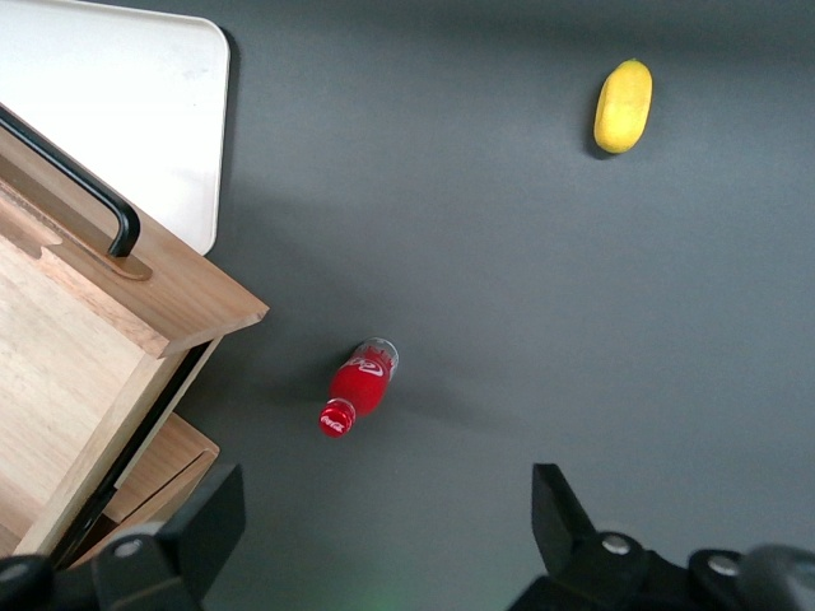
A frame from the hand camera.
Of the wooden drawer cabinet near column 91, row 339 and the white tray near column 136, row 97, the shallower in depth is the wooden drawer cabinet.
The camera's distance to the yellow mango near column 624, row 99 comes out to 0.479 m.
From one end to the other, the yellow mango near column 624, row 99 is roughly 0.090 m.
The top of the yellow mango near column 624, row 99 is 0.048 m above the table.
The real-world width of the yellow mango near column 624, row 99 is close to 0.047 m.
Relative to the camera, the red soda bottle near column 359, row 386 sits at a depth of 0.468 m.
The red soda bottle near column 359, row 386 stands 0.188 m high.
